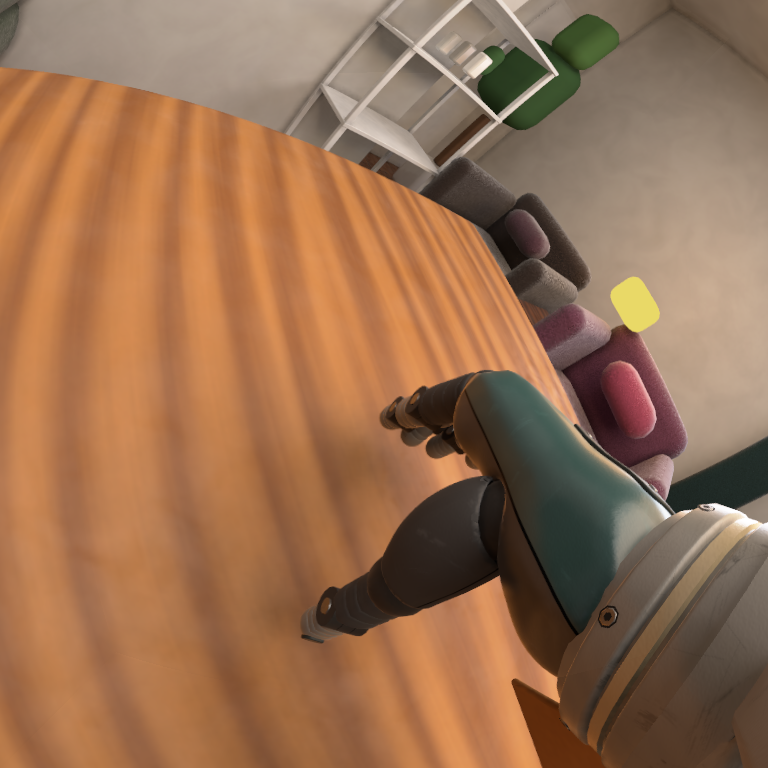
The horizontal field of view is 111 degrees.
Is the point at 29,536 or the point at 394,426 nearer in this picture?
the point at 29,536

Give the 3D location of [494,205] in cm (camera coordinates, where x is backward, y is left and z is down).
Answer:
(-206.0, -63.4, -102.4)

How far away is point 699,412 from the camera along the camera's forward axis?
7.084ft

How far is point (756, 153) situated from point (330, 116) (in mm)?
3041

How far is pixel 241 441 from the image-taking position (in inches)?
7.48

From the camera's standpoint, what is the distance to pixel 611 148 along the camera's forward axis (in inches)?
97.26

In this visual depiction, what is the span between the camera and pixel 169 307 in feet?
0.64

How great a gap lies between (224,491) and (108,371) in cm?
8.0

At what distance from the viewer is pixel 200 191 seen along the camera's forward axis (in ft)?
0.82

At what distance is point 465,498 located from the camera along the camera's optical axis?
96 mm

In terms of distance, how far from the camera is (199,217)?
0.24 meters

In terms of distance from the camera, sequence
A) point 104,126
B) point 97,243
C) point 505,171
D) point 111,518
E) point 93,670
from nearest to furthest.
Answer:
point 93,670 → point 111,518 → point 97,243 → point 104,126 → point 505,171

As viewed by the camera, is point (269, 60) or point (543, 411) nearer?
point (543, 411)

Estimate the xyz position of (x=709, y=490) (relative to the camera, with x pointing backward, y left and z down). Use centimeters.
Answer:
(-185.8, -206.4, 67.5)

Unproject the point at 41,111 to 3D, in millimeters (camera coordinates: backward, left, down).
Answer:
(-170, 264, -210)

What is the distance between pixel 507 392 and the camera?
11.9 cm

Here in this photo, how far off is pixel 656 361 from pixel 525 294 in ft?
5.17

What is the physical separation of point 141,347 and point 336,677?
19.0 centimetres

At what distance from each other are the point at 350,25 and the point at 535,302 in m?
1.61

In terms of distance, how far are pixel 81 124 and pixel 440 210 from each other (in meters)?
0.50

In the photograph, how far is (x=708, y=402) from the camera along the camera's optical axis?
211.1 cm

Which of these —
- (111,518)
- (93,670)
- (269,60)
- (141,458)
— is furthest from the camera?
(269,60)

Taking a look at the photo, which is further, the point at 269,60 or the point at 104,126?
the point at 269,60
